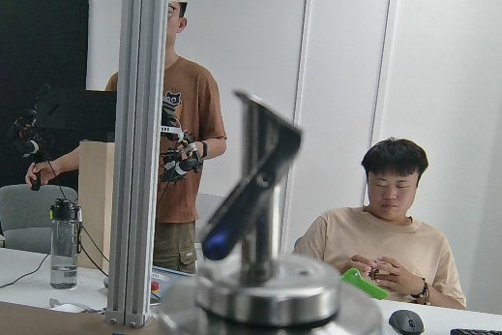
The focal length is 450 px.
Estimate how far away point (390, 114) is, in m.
2.375
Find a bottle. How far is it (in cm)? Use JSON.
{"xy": [65, 214], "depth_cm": 117.4}
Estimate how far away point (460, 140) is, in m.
2.320
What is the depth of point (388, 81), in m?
2.355
